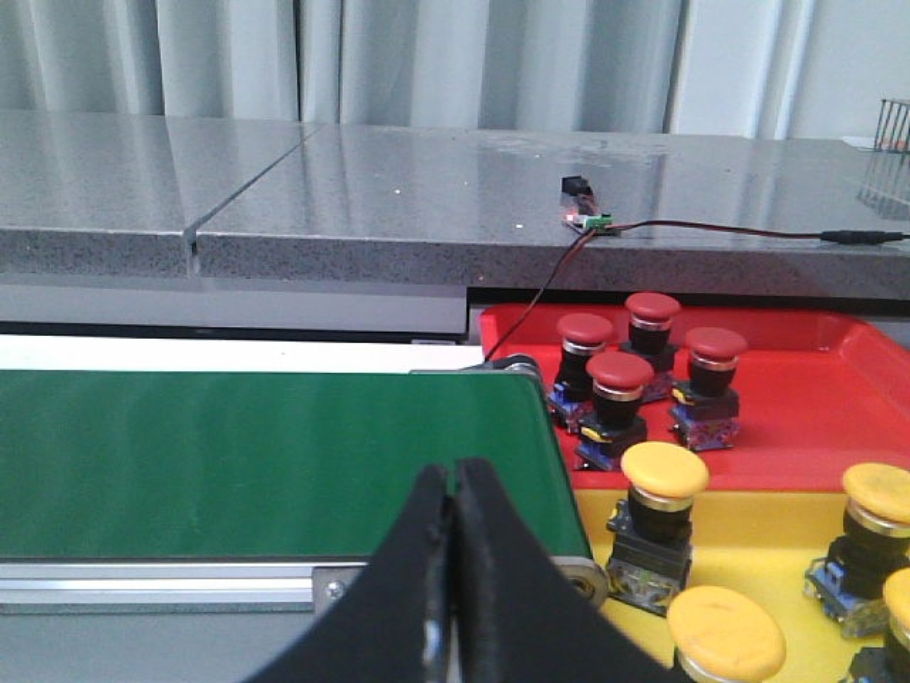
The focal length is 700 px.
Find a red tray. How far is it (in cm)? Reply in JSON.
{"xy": [822, 380], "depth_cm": 55.8}
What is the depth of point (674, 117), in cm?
121.4
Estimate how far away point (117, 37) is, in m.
1.159
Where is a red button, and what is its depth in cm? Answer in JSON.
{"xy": [614, 369], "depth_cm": 40.3}
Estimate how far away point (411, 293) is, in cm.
59.1
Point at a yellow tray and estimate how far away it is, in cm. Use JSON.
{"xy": [757, 541], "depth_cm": 38.1}
